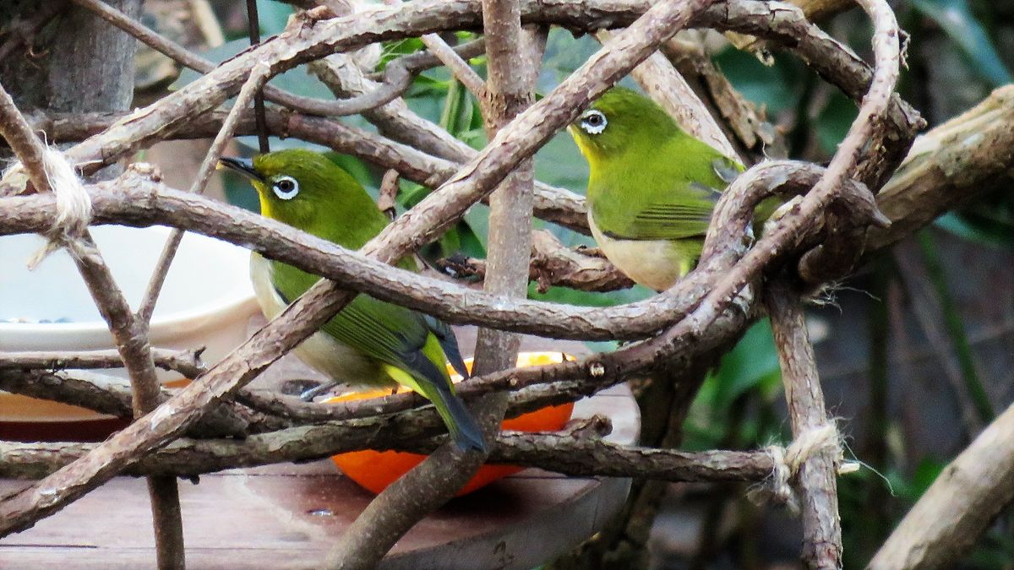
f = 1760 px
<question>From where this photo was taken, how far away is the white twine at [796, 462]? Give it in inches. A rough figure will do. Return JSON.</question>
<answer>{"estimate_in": 17}</answer>
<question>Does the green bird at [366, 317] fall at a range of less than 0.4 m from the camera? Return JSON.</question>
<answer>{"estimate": false}</answer>
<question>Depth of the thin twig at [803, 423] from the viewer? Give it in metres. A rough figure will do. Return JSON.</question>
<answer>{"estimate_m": 0.45}</answer>
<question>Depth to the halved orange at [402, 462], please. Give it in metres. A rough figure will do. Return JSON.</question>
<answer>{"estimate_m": 0.48}</answer>
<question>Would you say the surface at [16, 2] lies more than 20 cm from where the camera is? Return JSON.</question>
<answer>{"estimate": true}</answer>
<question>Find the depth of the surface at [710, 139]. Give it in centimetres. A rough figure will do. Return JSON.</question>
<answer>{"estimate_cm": 66}</answer>
